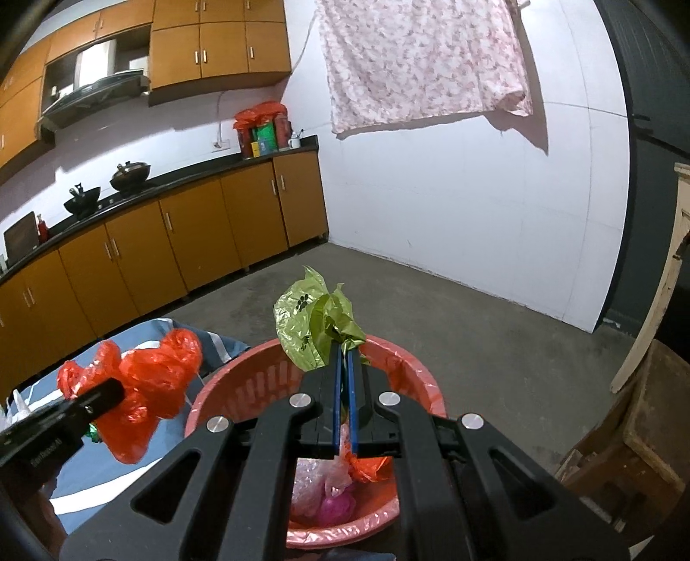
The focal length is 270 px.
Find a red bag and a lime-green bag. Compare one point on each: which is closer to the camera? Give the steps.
Red bag: at (154, 376), depth ≈ 13.8 cm
Lime-green bag: at (312, 316), depth ≈ 11.4 cm
Depths: 11.4 < 13.8
Closer to the camera: lime-green bag
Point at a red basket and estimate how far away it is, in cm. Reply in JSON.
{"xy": [262, 376], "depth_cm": 35.4}
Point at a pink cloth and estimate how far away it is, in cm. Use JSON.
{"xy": [401, 61], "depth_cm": 99.8}
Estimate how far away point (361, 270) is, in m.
1.659
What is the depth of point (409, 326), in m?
1.135
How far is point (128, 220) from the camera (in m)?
1.150
